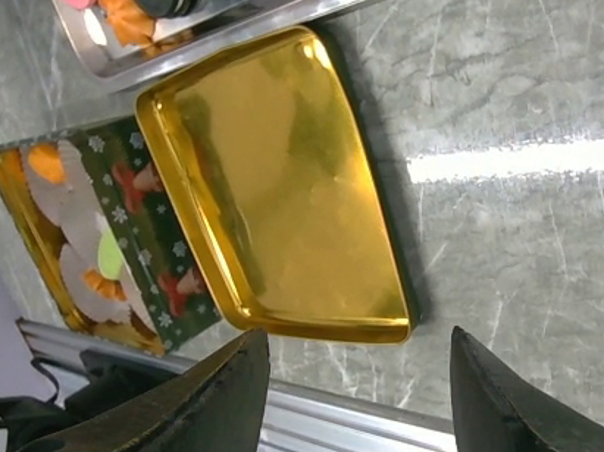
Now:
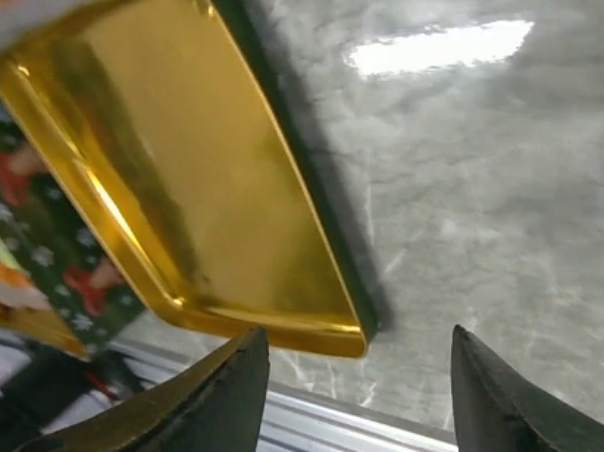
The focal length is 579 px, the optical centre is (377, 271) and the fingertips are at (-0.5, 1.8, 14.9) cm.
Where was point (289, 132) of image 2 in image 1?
[366, 145]
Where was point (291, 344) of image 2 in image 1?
[340, 343]
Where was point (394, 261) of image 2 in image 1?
[438, 253]
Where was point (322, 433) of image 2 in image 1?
[358, 444]
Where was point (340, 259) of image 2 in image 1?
[396, 255]
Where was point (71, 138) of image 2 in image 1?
[183, 163]
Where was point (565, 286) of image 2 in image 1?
[573, 263]
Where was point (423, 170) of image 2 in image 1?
[465, 171]
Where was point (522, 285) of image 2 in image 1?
[540, 265]
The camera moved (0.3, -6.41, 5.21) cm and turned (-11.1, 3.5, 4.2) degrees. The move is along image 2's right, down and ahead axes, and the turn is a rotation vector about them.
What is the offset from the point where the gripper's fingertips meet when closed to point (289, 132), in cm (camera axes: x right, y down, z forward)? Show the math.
Match in image 1: (366, 145)
Lens distortion: small
Corrected for the turn = (366, 145) rotated by (11.1, -3.5, -4.2) degrees = (314, 23)
Shift in y = 23 - 132 = -109 px
Pixels from centre = 23 - 271 = -248 px
Depth = (focal length * move down - pixels from centre * move ahead) / shift = (579 * (-6.41) - (-248) * 5.21) / (-109) = (-3711.39 - (-1292.08)) / (-109) = -2419.31 / (-109) = 22.2 cm
Right of the camera = (x - centre x) * depth / focal length = (289 - 377) * 22.2 / 579 = -3.4 cm
Down from the camera = (y - centre y) * depth / focal length = (132 - 271) * 22.2 / 579 = -5.3 cm
Offset = (right, down, depth) - fingertips = (-3.4, -5.3, 22.2) - (-0.5, 1.8, 14.9) = (-2.9, -7.1, 7.3) cm
If I closed now, would that point be between the fingertips? no
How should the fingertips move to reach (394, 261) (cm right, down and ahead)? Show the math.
Match in image 1: (438, 253)
Lens distortion: small
Corrected for the turn = (438, 253) rotated by (11.1, -3.5, -4.2) degrees = (398, 136)
Shift in y = 136 - 261 = -125 px
Pixels from centre = 136 - 271 = -135 px
Depth = (focal length * move down - pixels from centre * move ahead) / shift = (579 * (-6.41) - (-135) * 5.21) / (-125) = (-3711.39 - (-703.35)) / (-125) = -3008.04 / (-125) = 24.1 cm
Right of the camera = (x - centre x) * depth / focal length = (394 - 377) * 24.1 / 579 = 0.7 cm
Down from the camera = (y - centre y) * depth / focal length = (261 - 271) * 24.1 / 579 = -0.4 cm
Offset = (right, down, depth) - fingertips = (0.7, -0.4, 24.1) - (-0.5, 1.8, 14.9) = (1.2, -2.2, 9.2) cm
If I closed now, would that point be between the fingertips? no
